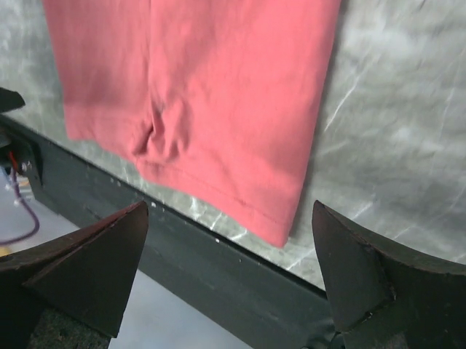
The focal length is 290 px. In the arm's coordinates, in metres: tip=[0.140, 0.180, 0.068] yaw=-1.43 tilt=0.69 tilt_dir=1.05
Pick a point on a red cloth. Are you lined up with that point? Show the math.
Red cloth: pixel (199, 90)
Where the gripper would land if lowered vertically: (275, 169)
Gap right in the picture ≈ -0.063 m
Gap up in the picture ≈ 0.044 m
Picture right, in the arm's axes = (cos(yaw), sin(yaw)) = (cos(-1.43), sin(-1.43)) = (0.140, -0.990)
Picture up, in the arm's axes = (-sin(yaw), cos(yaw)) = (0.990, 0.140)
Move = gap right × picture right + gap up × picture up = -0.063 × (0.140, -0.990) + 0.044 × (0.990, 0.140) = (0.035, 0.069) m
Goal = tip + move = (0.140, 0.180) + (0.035, 0.069) = (0.175, 0.249) m
Length of the move = √(0.035² + 0.069²) = 0.077 m
Lined up (within 0.02 m)? 0.077 ≥ 0.02, so no
